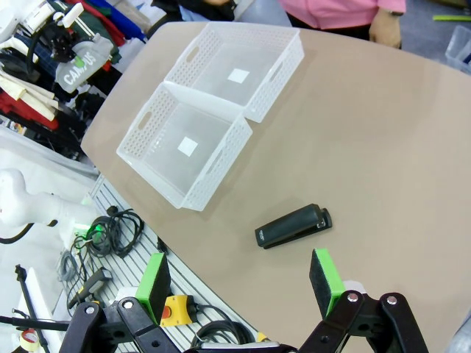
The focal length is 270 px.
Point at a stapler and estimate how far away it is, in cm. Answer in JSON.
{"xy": [294, 226], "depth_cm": 38.2}
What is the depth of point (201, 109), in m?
0.62
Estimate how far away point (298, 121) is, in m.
0.49
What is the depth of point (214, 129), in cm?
58.5
